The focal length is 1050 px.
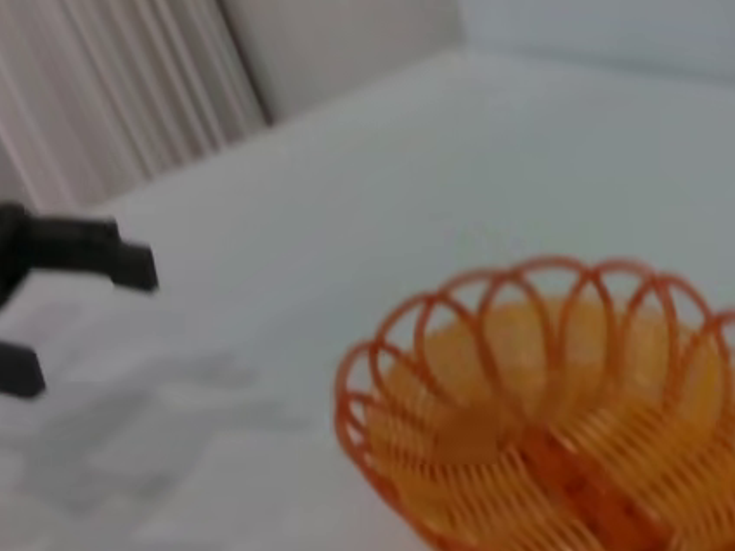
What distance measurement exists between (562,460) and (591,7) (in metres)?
0.455

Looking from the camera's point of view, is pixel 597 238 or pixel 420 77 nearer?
pixel 597 238

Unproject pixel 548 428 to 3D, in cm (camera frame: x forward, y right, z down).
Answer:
(37.0, 6.5, 5.5)

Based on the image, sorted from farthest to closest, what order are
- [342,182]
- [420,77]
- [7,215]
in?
[420,77] > [342,182] > [7,215]

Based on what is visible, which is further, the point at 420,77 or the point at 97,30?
the point at 97,30

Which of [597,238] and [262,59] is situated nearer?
[597,238]

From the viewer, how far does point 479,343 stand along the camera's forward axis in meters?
0.396

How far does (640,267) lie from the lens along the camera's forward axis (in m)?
0.419

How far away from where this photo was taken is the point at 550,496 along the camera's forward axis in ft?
1.113

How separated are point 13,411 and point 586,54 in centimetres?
45.3

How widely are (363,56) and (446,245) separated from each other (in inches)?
43.63

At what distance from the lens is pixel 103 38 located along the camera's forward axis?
205.1 cm

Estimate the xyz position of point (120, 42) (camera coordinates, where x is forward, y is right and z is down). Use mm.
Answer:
(2070, -463, -439)

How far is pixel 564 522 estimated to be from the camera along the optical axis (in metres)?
0.327

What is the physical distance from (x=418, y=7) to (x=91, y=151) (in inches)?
36.81

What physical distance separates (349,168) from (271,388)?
0.882 ft

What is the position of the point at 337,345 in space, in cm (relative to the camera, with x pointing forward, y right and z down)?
(49.9, -1.4, 3.3)

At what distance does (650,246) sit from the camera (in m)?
0.487

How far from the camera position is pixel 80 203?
2111 millimetres

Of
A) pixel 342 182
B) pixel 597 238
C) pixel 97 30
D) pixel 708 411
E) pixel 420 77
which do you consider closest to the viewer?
pixel 708 411

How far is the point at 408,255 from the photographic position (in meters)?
0.564

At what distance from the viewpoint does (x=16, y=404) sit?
55.6 centimetres

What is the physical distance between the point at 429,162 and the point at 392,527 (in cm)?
35.7
